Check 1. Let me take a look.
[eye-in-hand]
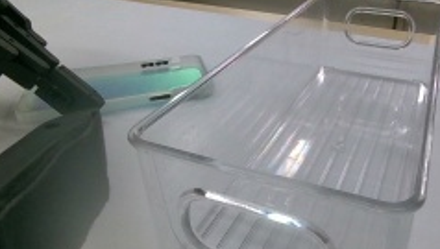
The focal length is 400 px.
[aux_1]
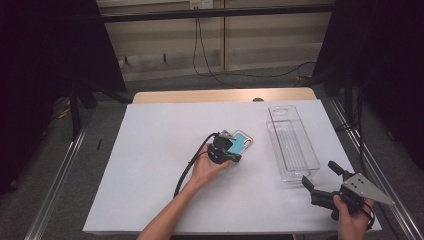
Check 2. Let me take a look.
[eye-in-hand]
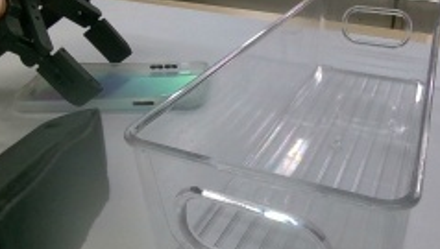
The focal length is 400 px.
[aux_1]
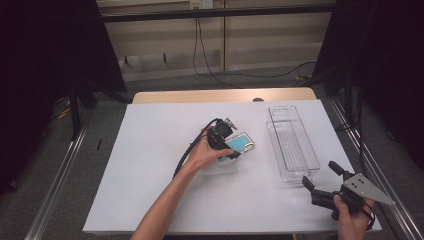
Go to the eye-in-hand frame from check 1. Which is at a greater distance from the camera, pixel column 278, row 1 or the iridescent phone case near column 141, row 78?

Pixel column 278, row 1.

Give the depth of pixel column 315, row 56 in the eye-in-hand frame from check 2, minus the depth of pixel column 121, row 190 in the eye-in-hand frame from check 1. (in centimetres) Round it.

10 centimetres.

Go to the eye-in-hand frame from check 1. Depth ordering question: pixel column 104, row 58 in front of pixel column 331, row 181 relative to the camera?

No.

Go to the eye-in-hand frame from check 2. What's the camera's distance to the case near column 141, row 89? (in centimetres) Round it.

Around 34 centimetres.

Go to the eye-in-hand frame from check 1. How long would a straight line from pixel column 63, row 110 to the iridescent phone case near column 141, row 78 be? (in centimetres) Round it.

Around 8 centimetres.

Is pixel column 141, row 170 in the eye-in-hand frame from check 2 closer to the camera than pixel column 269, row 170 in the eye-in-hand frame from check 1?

Yes.

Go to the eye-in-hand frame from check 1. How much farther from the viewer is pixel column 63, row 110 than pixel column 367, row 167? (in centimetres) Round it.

Around 5 centimetres.

